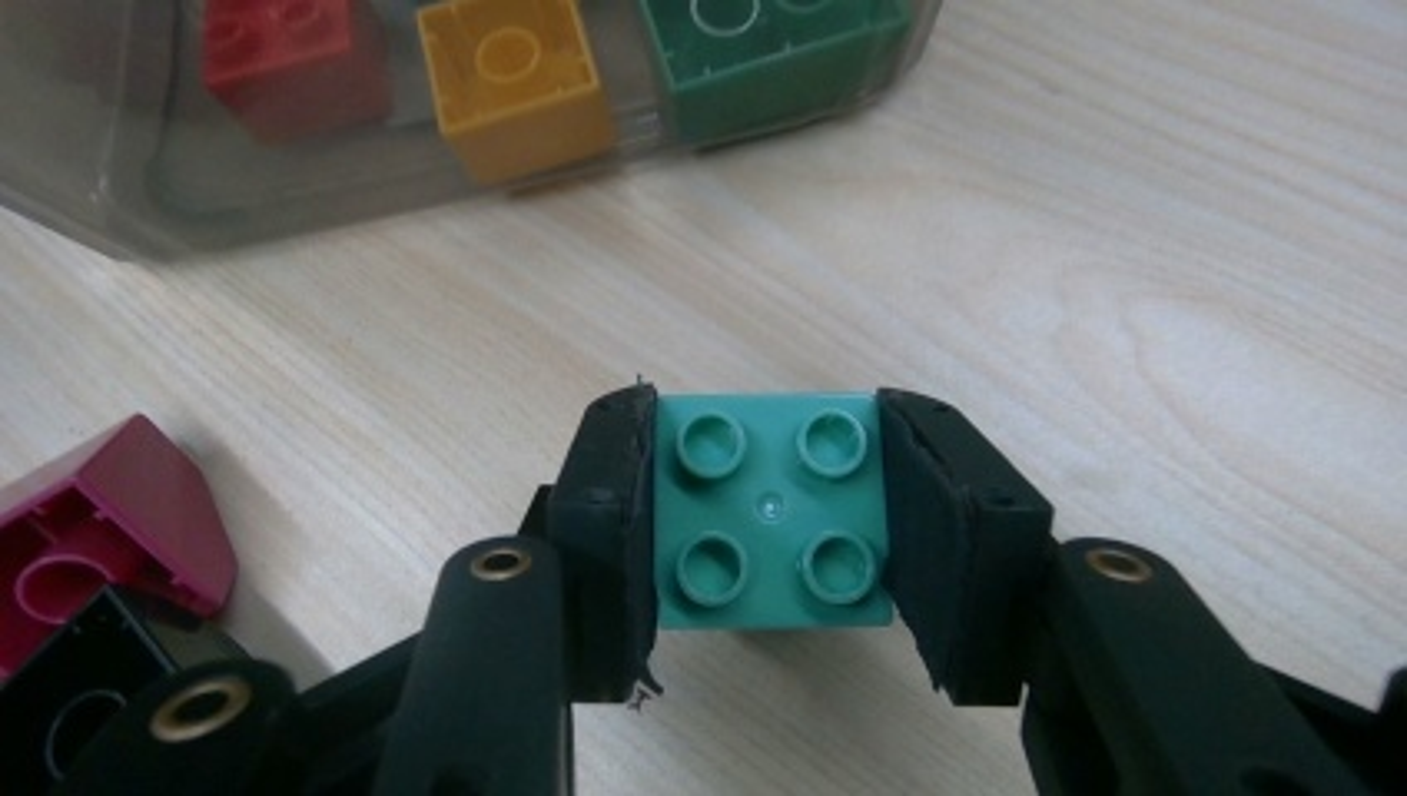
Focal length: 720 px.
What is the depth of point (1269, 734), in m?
0.049
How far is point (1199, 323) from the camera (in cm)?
13.8
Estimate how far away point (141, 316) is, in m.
0.159
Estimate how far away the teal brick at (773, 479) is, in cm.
9.3
